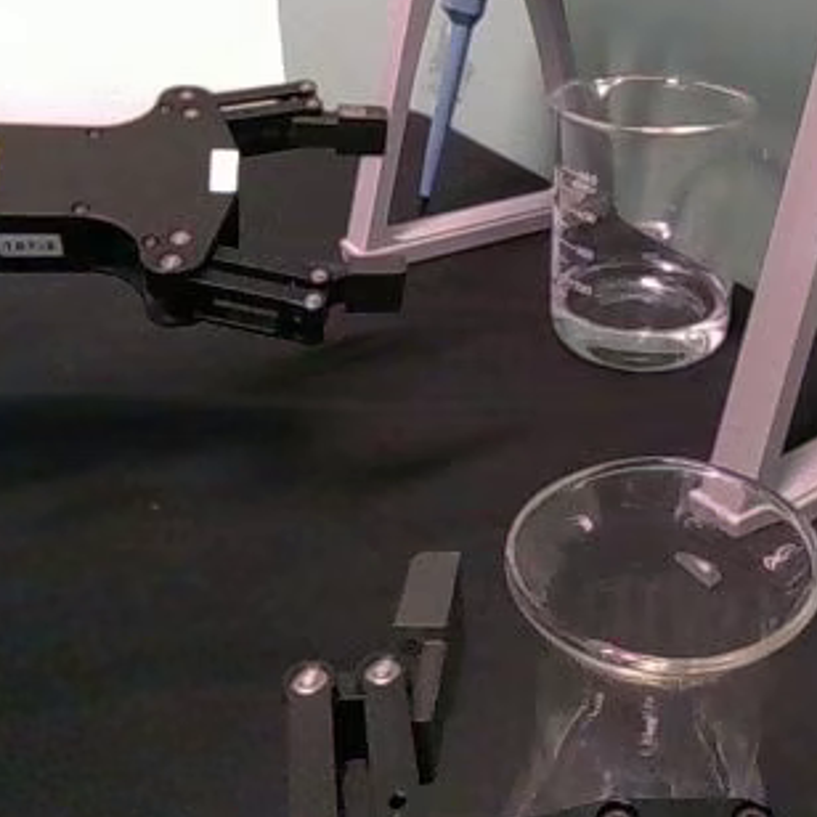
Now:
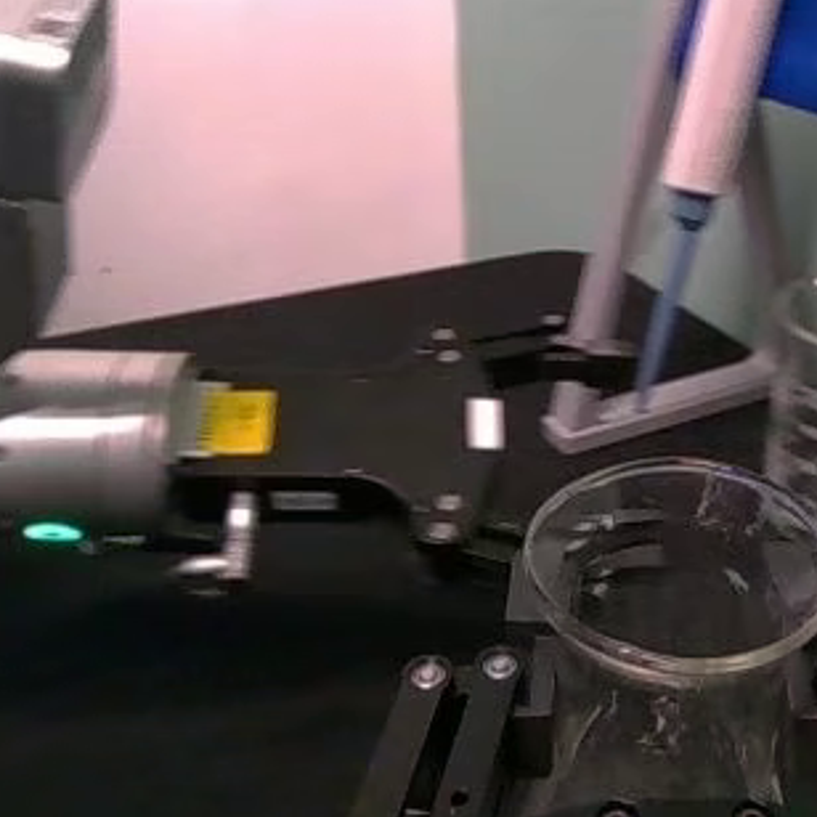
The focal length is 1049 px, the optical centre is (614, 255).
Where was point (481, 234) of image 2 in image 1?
hidden
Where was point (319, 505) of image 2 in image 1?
[45, 250]
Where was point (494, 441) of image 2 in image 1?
[233, 185]
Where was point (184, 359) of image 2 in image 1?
out of view
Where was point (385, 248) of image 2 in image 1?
hidden
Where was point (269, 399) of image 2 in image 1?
out of view
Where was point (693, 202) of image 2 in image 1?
out of view
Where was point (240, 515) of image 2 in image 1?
out of view
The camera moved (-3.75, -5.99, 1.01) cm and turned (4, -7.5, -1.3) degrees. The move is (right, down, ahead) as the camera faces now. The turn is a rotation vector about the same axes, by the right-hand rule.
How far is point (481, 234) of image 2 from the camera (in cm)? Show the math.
Same point in image 1: hidden, so can't triangulate
Estimated depth ≈ 107.9 cm
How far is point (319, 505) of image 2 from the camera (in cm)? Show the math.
Same point in image 1: (45, 250)
Lens distortion: small
Without the rotation = (45, 250) rotated by (-4, 7.5, 1.3) degrees = (211, 311)
Shift in y = 311 - 505 = -194 px
Pixels from centre = 311 - 255 = 56 px
Depth = (focal length · move down - pixels from centre · move ahead) / shift = (1049 · (-5.99) - 56 · 1.01) / (-194) = (-6283.51 - 56.56) / (-194) = -6340.07 / (-194) = 32.7 cm
